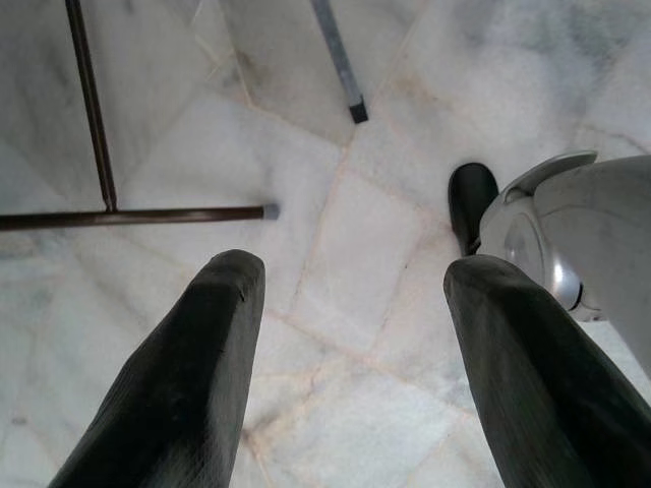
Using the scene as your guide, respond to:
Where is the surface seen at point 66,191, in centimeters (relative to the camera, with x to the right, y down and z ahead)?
(-44.3, -8.9, 68.9)

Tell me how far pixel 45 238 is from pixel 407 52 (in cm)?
66.6

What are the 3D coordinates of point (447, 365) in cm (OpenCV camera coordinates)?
(17.5, 18.2, 61.8)

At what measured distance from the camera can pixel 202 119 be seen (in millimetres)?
633

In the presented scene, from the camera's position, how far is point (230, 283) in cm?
7.8

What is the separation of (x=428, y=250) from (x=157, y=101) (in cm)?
47.8

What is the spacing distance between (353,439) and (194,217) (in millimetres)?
427

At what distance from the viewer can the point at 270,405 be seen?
0.679 m

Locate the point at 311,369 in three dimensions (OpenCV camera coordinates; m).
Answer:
(-0.029, 0.200, 0.657)

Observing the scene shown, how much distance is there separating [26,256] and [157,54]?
41.9 centimetres

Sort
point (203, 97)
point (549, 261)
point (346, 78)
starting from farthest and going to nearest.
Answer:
1. point (203, 97)
2. point (346, 78)
3. point (549, 261)

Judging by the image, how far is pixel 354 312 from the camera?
0.633 meters

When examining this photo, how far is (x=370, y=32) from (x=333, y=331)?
0.444 metres

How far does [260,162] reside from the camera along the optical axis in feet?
2.056

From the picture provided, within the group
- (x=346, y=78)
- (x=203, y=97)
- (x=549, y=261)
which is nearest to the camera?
(x=549, y=261)

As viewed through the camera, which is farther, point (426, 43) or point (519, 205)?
point (426, 43)

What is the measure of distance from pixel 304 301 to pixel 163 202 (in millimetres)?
276

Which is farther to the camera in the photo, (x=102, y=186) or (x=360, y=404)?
(x=360, y=404)

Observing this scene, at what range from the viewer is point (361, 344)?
0.638 metres

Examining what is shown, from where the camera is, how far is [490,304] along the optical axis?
0.252 feet

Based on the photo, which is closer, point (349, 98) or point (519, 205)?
point (519, 205)

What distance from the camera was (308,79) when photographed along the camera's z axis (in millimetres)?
600

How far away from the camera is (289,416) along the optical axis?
0.675 m
